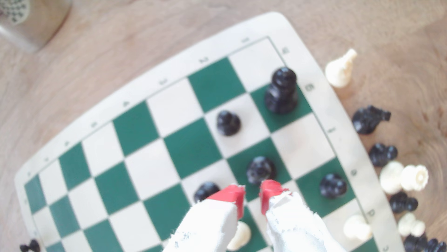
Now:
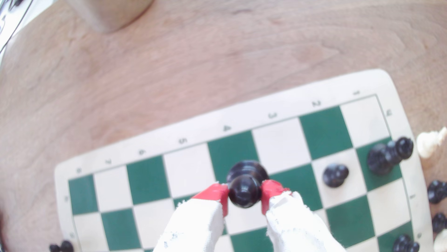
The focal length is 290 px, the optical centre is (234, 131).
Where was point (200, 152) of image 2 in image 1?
[109, 131]
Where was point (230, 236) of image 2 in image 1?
[145, 202]
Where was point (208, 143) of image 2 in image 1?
[113, 121]
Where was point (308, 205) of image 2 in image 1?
[210, 159]
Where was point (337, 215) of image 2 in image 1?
[240, 162]
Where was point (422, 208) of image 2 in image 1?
[349, 141]
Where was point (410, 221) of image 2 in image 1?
[336, 158]
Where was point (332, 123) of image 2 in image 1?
[221, 74]
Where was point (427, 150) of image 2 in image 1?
[338, 78]
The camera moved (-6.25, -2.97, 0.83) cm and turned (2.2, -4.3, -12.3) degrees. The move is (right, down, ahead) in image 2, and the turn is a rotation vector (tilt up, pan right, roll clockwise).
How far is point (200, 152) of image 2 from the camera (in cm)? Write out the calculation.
Match in image 1: (109, 131)
Lens distortion: too large to triangulate
Depth by eye ≈ 22.8 cm
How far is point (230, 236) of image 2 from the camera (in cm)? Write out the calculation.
Match in image 1: (145, 202)
Lens distortion: too large to triangulate
Depth by eye ≈ 20.6 cm
